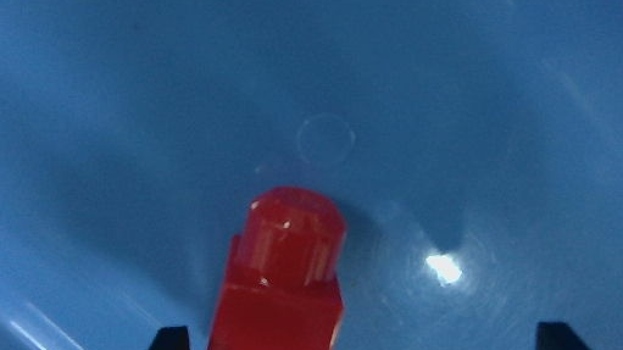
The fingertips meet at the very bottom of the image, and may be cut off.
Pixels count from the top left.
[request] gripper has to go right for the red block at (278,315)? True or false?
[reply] False
